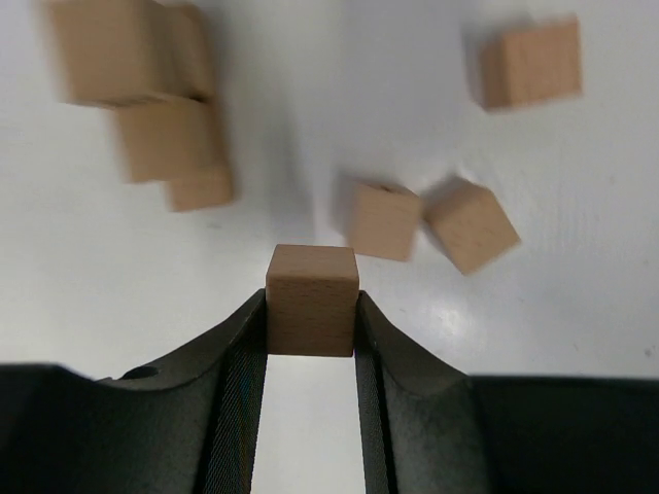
Prompt: farther from camera: the surface at <346, 392> than the surface at <501, 25>? Return JSON.
Response: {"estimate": true}

Prompt: Let me know the depth of the surface at <271, 28>. Report lengths in cm. Return JSON.
Response: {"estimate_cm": 19.6}

Prompt: What is the distance between the camera and the surface at <548, 45>? Report lengths in cm. Return JSON.
Response: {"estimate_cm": 16.7}

Prompt: For the log: distance between the surface at <501, 25> and the surface at <271, 28>? Report lengths in cm. Return JSON.
Response: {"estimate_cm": 11.2}

Prompt: Find the depth of the surface at <198, 288>. Report lengths in cm. Return JSON.
Response: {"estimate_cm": 23.2}

